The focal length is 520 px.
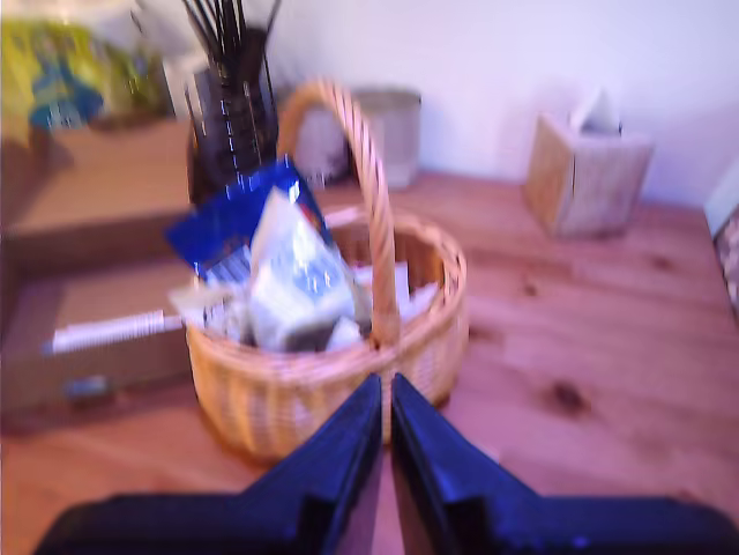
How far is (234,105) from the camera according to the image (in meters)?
0.721

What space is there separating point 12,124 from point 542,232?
826 mm

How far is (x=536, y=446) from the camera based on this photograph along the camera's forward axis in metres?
0.415

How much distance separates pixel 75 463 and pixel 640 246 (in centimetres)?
62.5

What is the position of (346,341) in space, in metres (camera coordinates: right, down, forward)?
(-0.020, 0.040, 0.341)

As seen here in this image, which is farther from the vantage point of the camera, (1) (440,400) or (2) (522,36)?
(2) (522,36)

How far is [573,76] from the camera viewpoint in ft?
2.208

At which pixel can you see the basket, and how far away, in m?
(312, 398), 0.330 m

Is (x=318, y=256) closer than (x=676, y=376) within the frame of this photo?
Yes

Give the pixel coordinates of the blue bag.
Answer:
(230, 214)

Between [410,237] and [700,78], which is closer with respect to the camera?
[410,237]

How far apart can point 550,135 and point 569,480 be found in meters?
0.406

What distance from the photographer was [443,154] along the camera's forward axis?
796mm

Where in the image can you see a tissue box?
(584, 174)

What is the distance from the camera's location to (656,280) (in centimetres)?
58.5

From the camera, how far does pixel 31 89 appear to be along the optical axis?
0.786 m

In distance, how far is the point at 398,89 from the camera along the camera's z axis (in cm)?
75.2

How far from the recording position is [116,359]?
431 millimetres

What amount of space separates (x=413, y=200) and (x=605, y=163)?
9.80 inches

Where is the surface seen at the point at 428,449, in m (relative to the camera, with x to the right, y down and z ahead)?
(0.009, 0.029, 0.091)
